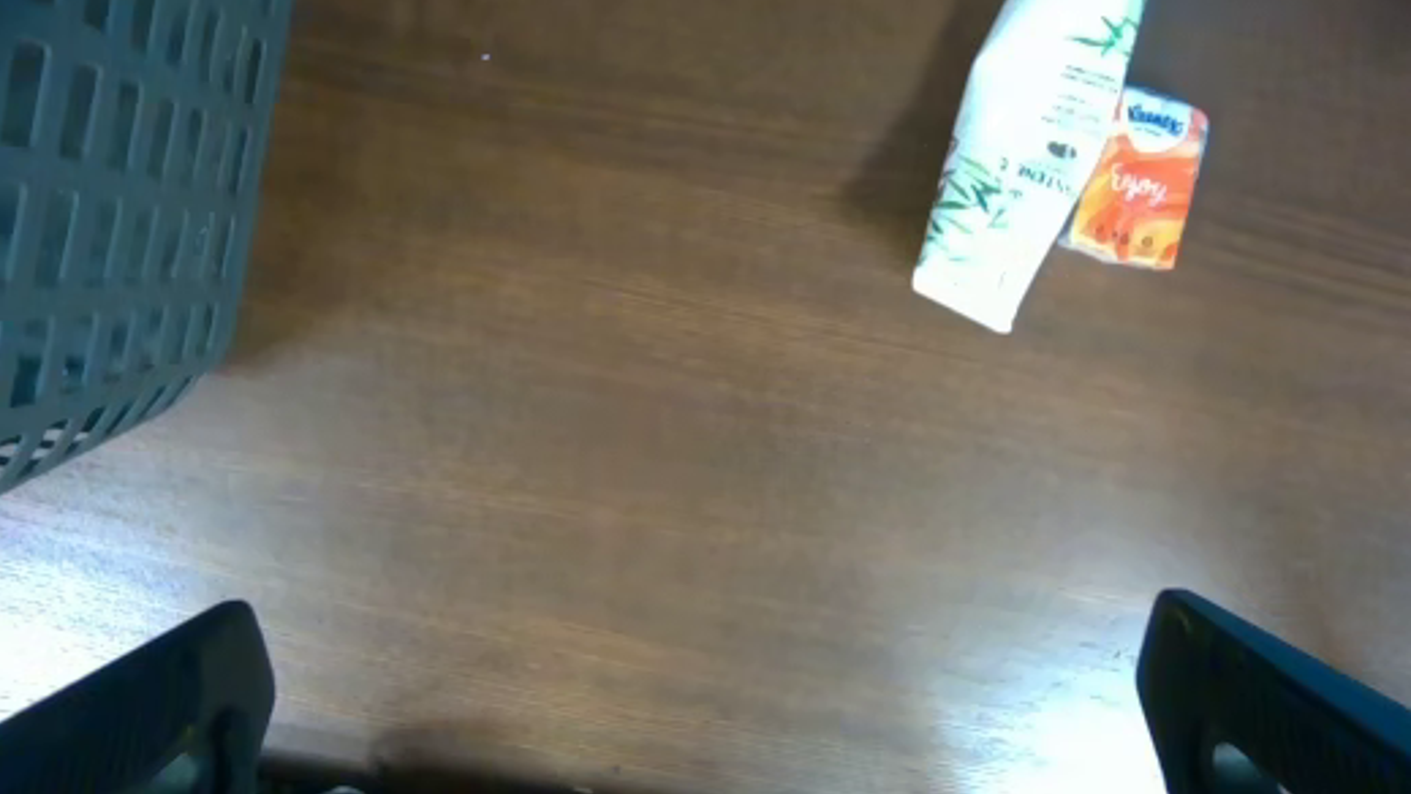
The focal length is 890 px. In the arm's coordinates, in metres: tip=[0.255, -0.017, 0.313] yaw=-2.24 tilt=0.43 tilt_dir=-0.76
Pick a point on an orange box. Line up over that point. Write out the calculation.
Orange box: at (1129, 218)
Spot straight below the gripper: (681, 387)
Gap right in the picture: about 0.202 m
Gap up in the picture: about 0.081 m
Picture right, in the arm's axes = (cos(yaw), sin(yaw)) = (cos(-2.24), sin(-2.24)) = (-0.620, -0.784)
Picture up, in the arm's axes = (-sin(yaw), cos(yaw)) = (0.784, -0.620)
Move = gap right * picture right + gap up * picture up = 0.202 * (-0.620, -0.784) + 0.081 * (0.784, -0.620) = (-0.062, -0.209) m
Goal = tip + move = (0.255, -0.017) + (-0.062, -0.209) = (0.193, -0.226) m
Length of the move = sqrt((-0.062)^2 + (-0.209)^2) = 0.218 m
Lined up before the move (within 0.02 m)? 0.218 >= 0.02, so no
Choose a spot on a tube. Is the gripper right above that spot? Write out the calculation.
Tube: at (1039, 110)
Spot straight below the gripper: (681, 387)
Gap right in the picture: about 0.157 m
Gap up in the picture: about 0.127 m
Picture right, in the arm's axes = (cos(yaw), sin(yaw)) = (cos(-2.24), sin(-2.24)) = (-0.620, -0.784)
Picture up, in the arm's axes = (-sin(yaw), cos(yaw)) = (0.784, -0.620)
Move = gap right * picture right + gap up * picture up = 0.157 * (-0.620, -0.784) + 0.127 * (0.784, -0.620) = (0.002, -0.202) m
Goal = tip + move = (0.255, -0.017) + (0.002, -0.202) = (0.257, -0.219) m
Length of the move = sqrt(0.002^2 + (-0.202)^2) = 0.202 m
Lined up (within 0.02 m)? 0.202 >= 0.02, so no
